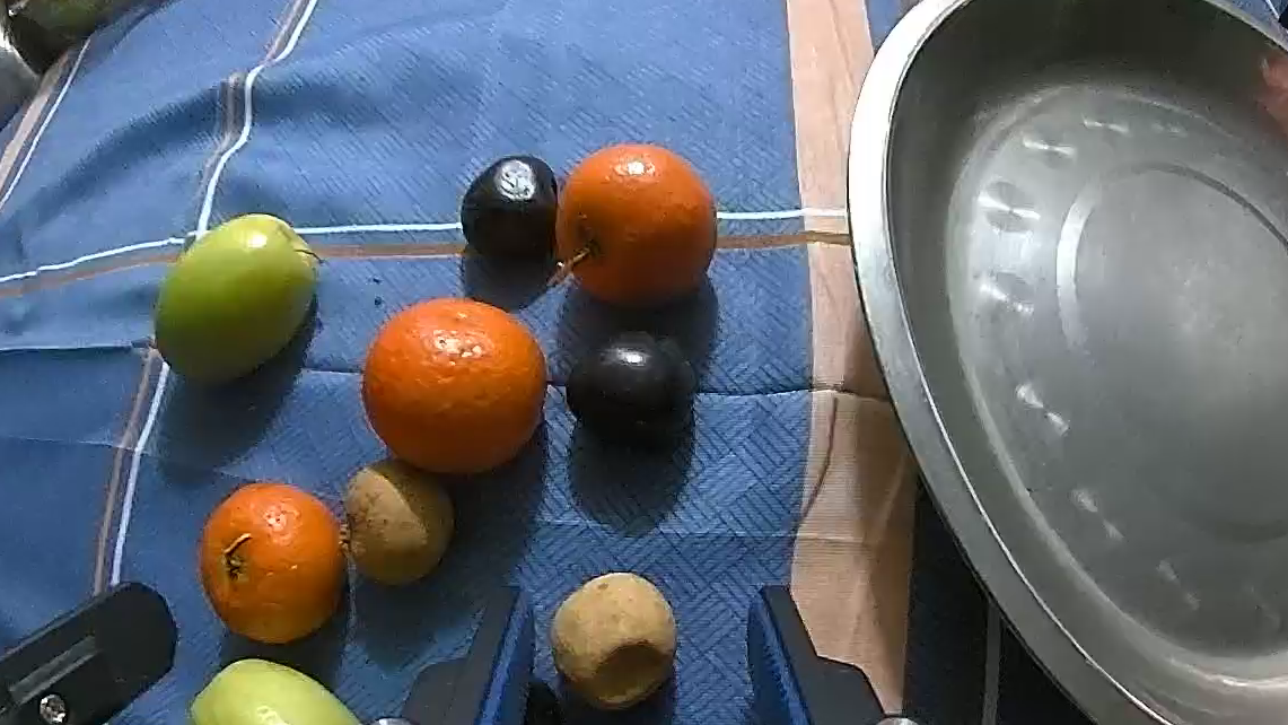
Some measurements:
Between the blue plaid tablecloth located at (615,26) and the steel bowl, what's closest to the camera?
the steel bowl
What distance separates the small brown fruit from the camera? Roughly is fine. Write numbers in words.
one hundred twenty-two millimetres
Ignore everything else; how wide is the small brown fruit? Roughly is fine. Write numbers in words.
twenty-five millimetres
